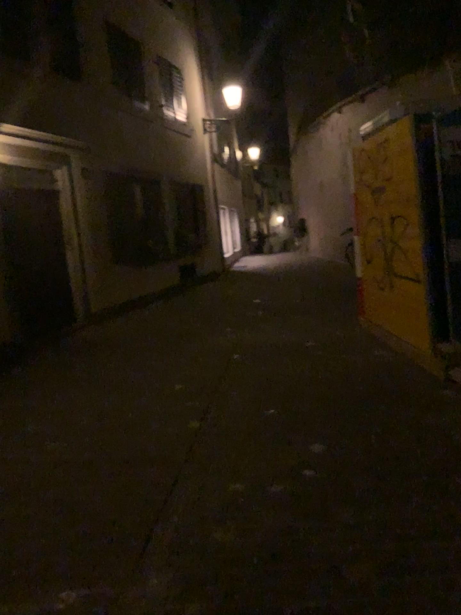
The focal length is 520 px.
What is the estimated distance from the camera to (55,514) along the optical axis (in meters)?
2.88

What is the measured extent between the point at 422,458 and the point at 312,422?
36.5 inches

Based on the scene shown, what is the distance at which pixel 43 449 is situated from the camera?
12.3 ft

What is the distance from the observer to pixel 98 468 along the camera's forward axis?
11.1 ft

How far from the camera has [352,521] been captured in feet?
8.20

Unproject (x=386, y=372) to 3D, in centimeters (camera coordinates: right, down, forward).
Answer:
(141, 64, 465)

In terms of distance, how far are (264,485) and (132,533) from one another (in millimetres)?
774

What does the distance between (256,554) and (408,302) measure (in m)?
3.21

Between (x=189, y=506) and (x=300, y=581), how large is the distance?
86cm

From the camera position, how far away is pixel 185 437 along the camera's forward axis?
3.78m

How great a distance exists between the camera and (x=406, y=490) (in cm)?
270

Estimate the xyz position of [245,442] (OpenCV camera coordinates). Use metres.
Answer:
(0.11, 0.98, 3.58)

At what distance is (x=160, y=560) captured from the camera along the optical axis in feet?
7.87

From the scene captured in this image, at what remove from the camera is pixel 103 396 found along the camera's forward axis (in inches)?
190

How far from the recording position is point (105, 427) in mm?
4062

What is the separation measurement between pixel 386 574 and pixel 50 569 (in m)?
1.51

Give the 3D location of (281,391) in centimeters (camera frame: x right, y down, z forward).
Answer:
(45, 80, 456)
